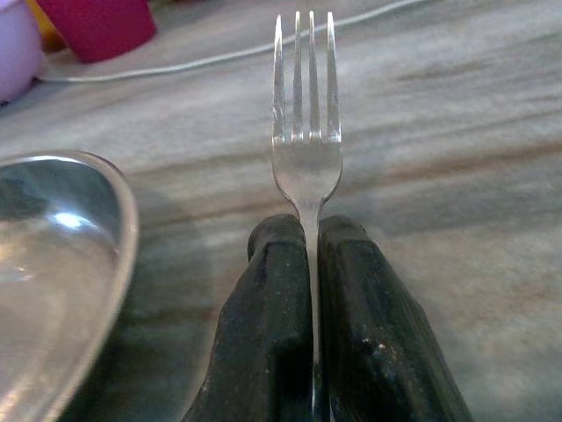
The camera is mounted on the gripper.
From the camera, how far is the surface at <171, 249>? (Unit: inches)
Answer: Roughly 5.5 inches.
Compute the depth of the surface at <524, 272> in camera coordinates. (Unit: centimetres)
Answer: 10.1 centimetres.
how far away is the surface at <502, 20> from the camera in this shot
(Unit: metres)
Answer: Estimated at 0.202 metres.
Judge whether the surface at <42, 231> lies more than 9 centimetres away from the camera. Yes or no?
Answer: Yes
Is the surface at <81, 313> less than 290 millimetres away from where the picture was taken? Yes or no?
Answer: Yes
